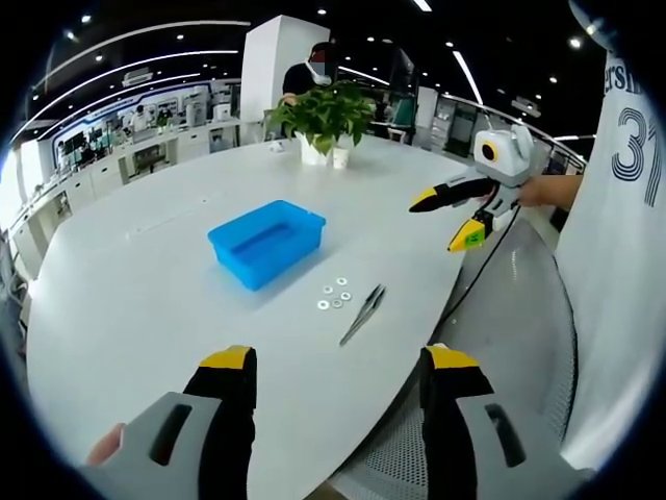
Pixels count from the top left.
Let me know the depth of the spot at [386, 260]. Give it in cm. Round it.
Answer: 39
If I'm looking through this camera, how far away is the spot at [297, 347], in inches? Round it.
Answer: 10
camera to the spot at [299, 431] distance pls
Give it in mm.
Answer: 162
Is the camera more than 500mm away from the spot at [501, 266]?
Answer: No
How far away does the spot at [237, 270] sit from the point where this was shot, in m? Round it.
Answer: 0.29
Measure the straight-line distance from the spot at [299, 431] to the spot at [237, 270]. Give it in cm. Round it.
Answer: 22
